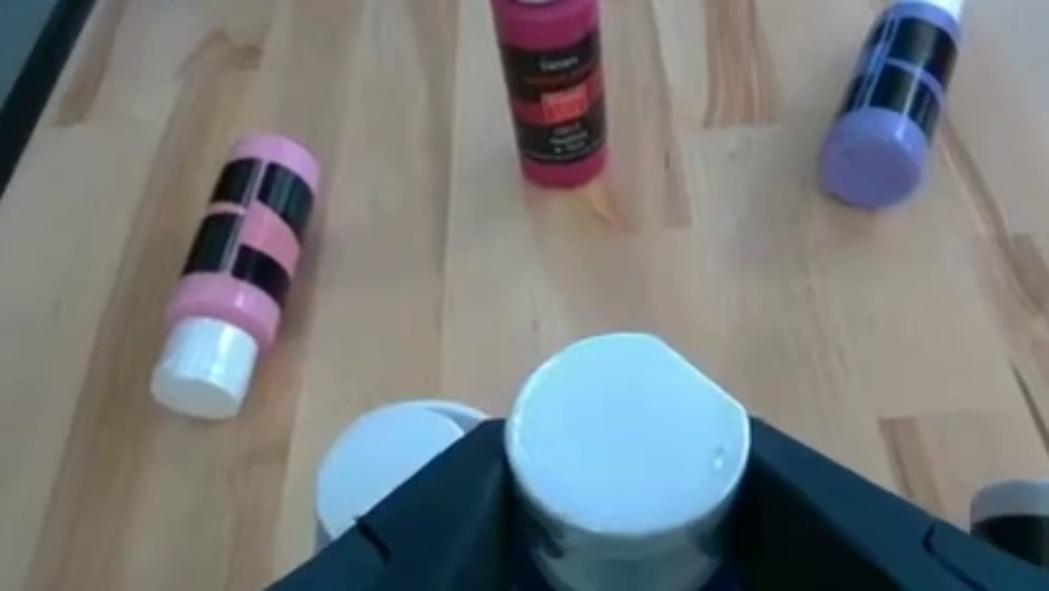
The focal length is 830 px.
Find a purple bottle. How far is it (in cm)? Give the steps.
Location: (884, 98)
Edges: (851, 77), (944, 102)
Size in the image = sqrt((944 - 851)^2 + (102 - 77)^2) = 96 px
Physical size ≈ 3.2 cm
Distance from the camera = focal length * physical size / size in the image = 830 * 3.2 / 96 = 27.7 cm
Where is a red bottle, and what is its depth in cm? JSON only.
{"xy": [551, 75], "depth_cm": 26.5}
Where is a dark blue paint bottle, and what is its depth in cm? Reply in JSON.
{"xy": [622, 556], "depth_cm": 9.0}
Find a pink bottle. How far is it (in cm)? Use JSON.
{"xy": [232, 273], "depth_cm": 25.9}
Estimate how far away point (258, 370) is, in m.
0.27
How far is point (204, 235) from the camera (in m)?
0.27
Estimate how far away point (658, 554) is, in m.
0.09
